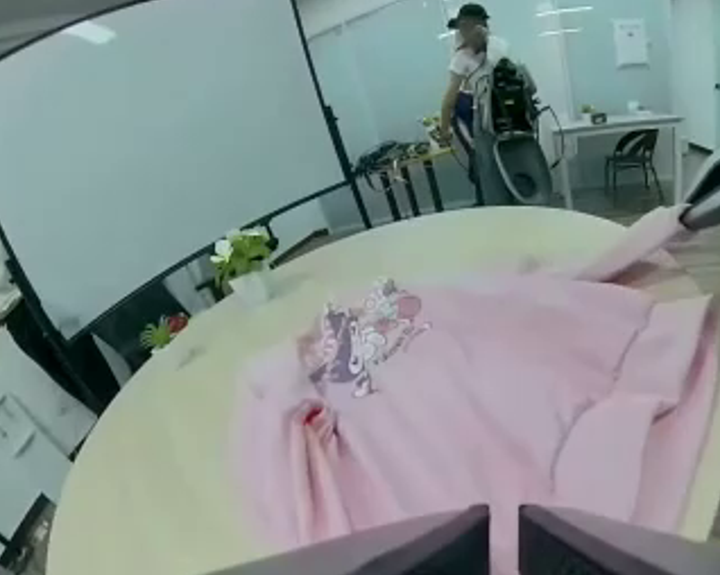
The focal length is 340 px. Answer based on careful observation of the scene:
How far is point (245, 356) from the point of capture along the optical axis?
0.49m

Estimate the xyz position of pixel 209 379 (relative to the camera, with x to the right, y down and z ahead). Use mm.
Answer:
(-210, 117, 477)

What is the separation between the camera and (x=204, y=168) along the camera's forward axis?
48.42 inches

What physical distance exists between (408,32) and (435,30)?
0.949 ft

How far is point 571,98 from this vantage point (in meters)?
2.74

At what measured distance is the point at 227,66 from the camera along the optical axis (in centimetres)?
119.7

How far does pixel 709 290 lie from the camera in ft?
3.40

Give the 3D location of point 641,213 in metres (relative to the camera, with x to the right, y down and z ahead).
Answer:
(2.098, -0.674, 2.031)

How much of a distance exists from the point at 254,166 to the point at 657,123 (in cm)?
255.1

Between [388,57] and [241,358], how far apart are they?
394.3 centimetres

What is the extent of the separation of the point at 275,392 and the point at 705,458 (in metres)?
0.37

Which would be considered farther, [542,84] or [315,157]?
[542,84]

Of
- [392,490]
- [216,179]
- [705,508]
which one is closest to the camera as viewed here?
[705,508]

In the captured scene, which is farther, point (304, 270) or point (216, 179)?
point (216, 179)

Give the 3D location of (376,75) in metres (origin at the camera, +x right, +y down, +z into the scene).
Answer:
(0.046, -2.308, 3.620)

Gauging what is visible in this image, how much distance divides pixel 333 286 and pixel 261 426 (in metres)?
0.32

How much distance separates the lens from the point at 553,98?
9.282 ft

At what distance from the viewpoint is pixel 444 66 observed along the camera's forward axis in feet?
10.61

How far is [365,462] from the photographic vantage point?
0.722 ft

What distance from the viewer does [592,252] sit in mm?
360

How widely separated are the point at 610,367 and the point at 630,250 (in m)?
0.19

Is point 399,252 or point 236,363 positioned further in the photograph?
point 399,252

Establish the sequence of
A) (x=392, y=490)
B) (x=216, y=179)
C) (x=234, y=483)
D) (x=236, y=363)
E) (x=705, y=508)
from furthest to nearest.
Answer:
(x=216, y=179) → (x=236, y=363) → (x=234, y=483) → (x=392, y=490) → (x=705, y=508)
